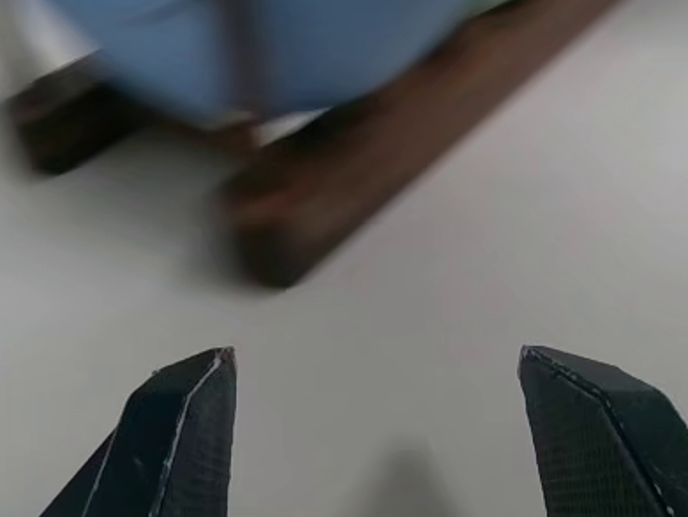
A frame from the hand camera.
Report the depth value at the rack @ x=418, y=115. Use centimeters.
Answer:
18.1 centimeters
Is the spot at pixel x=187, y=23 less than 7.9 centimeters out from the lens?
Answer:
nope
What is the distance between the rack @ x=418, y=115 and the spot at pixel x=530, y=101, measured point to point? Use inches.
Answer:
2.0 inches
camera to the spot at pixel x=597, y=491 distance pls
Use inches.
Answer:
3.0 inches
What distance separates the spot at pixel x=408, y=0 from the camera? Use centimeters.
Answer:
13.4 centimeters
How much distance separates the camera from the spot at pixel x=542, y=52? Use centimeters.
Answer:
22.1 centimeters
